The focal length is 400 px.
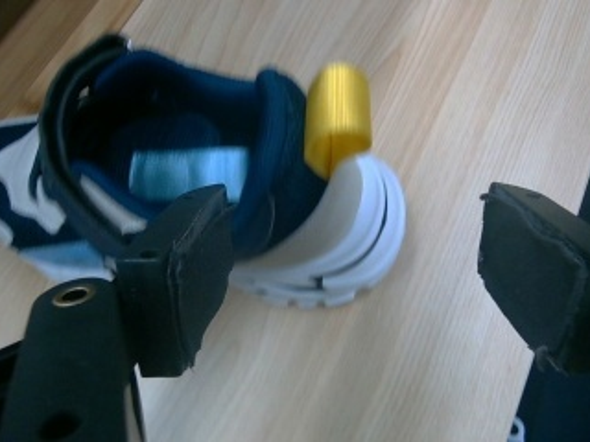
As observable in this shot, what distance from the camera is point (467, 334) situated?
17.8 cm

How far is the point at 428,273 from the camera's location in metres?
0.191

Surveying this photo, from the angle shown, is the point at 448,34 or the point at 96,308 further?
the point at 448,34

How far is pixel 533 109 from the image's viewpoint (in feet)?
0.684

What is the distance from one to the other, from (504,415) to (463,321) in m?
0.042

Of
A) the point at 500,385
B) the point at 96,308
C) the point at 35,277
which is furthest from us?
the point at 35,277

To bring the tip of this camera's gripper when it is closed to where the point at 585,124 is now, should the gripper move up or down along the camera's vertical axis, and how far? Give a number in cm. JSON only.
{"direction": "up", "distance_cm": 5.4}

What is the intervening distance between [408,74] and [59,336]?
222mm

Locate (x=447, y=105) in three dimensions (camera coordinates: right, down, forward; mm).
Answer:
(86, -65, 219)

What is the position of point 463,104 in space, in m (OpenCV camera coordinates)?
(0.095, -0.066, 0.218)

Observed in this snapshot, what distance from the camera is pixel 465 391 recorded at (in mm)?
170

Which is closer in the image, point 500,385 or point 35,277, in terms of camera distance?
point 500,385

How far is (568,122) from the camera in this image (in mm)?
202

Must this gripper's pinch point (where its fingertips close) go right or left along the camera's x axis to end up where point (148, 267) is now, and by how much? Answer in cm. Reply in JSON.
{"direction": "left", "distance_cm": 4.5}

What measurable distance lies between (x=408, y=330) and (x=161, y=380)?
12.2 cm

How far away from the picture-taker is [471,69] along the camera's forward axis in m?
0.224

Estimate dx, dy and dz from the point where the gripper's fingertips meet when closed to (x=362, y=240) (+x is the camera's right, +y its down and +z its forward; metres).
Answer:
(0.011, 0.007, 0.072)

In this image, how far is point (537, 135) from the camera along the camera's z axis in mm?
203

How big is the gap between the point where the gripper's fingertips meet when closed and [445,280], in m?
0.098

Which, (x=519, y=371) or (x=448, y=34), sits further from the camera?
(x=448, y=34)

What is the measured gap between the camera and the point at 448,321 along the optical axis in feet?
0.597

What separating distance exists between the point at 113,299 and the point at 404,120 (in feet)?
0.621

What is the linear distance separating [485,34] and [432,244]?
0.137 meters

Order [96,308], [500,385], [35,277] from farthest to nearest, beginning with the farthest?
1. [35,277]
2. [500,385]
3. [96,308]

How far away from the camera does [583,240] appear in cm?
7.0

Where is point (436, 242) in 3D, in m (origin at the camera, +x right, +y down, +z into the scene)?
(0.071, 0.011, 0.196)

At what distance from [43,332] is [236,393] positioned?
5.56 inches
